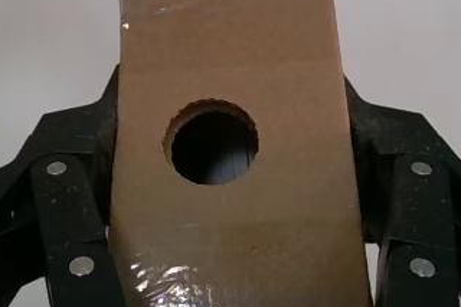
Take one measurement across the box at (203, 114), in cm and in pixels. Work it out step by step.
Real size ≈ 5.0 cm
Opposite edges: (118, 125), (345, 97)
Size in pixels = √((345 − 118)² + (125 − 97)²) = 229 px
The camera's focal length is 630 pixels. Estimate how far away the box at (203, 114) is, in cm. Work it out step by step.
Distance = focal length × real size ÷ size in pixels = 630 × 5.0 ÷ 229 = 13.8 cm
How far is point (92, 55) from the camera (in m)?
0.518
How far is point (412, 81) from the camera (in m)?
0.461
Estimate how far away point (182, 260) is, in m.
0.123
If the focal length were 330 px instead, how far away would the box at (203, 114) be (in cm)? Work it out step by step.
Distance = focal length × real size ÷ size in pixels = 330 × 5.0 ÷ 229 = 7.2 cm
